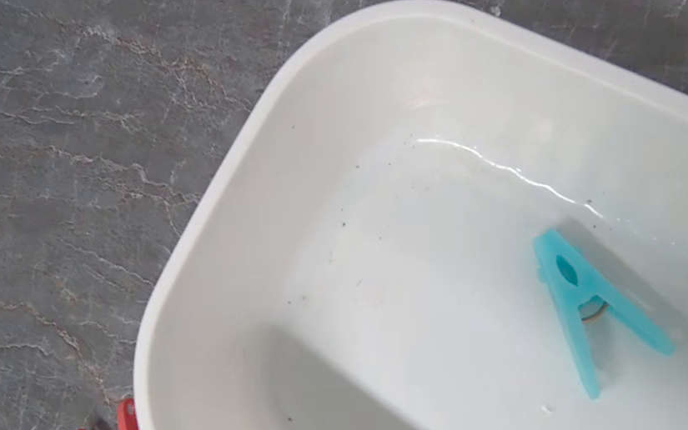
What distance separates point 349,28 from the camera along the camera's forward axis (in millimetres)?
188

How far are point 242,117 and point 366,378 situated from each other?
127 millimetres

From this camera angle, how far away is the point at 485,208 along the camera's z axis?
0.722 feet

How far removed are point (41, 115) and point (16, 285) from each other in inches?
3.34

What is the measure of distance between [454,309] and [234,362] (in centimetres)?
8.5

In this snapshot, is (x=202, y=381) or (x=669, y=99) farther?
(x=202, y=381)

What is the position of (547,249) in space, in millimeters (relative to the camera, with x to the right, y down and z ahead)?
(71, 12, 201)

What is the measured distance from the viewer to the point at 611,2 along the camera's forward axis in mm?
236

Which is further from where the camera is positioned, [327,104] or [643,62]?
[643,62]

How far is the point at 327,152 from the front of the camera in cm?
21.7

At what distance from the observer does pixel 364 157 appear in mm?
233

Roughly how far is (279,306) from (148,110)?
4.81 inches

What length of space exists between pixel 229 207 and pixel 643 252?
143 mm

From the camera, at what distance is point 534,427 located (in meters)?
0.193

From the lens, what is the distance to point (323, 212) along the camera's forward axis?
0.754ft

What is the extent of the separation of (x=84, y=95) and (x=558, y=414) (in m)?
0.265

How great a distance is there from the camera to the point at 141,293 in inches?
10.19

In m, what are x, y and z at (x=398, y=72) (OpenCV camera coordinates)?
(0.018, -0.043, 0.203)

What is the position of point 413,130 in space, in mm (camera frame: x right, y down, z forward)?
(27, -29, 231)

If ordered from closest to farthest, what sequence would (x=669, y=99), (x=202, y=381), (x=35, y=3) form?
(x=669, y=99), (x=202, y=381), (x=35, y=3)

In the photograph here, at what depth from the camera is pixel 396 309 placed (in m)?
0.219

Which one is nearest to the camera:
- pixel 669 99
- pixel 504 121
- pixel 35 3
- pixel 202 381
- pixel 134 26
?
pixel 669 99

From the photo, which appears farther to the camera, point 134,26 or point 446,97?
point 134,26
